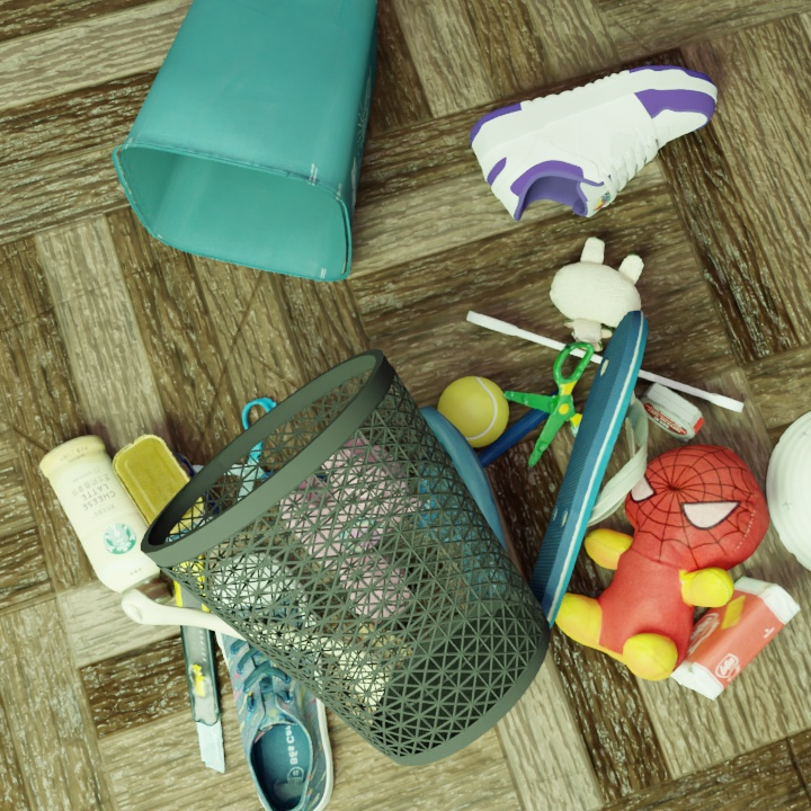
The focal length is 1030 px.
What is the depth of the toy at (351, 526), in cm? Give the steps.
Opposite edges: (309, 476), (410, 602)
Actual span across the line of sight ≈ 14.1 cm
Apparent span = √((410 − 309)² + (602 − 476)²) = 161 px
Depth = focal length × actual span / apparent span = 1030 × 14.1 / 161 = 90.2 cm
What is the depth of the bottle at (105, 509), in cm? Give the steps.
Opposite edges: (77, 437), (165, 603)
Actual span across the line of sight ≈ 16.4 cm
Apparent span = √((165 − 77)² + (603 − 437)²) = 188 px
Depth = focal length × actual span / apparent span = 1030 × 16.4 / 188 = 89.9 cm
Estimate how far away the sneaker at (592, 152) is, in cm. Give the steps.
Opposite edges: (480, 168), (717, 94)
Actual span across the line of sight ≈ 23.7 cm
Apparent span = √((717 − 480)² + (168 − 94)²) = 248 px
Depth = focal length × actual span / apparent span = 1030 × 23.7 / 248 = 98.4 cm
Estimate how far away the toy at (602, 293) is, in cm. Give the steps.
Opposite edges: (642, 259), (572, 335)
Actual span across the line of sight ≈ 9.7 cm
Apparent span = √((642 − 572)² + (335 − 259)²) = 103 px
Depth = focal length × actual span / apparent span = 1030 × 9.7 / 103 = 97.0 cm
